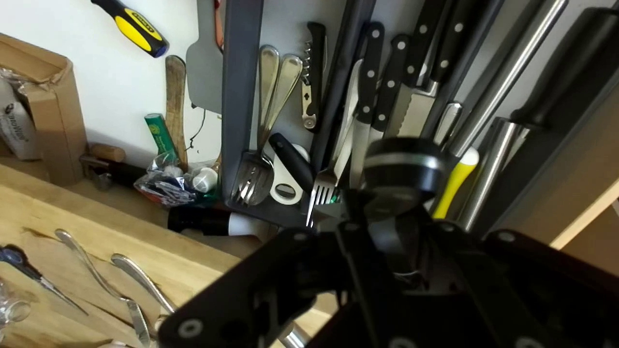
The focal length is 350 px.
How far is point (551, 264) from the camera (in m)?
0.11
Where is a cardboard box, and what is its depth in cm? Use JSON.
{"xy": [41, 65], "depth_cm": 47.1}
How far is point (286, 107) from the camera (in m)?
0.43
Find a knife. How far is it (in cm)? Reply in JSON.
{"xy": [375, 33], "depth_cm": 34.4}
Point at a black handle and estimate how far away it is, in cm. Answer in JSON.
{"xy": [297, 166], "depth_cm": 44.5}
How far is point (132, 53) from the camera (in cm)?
45.1
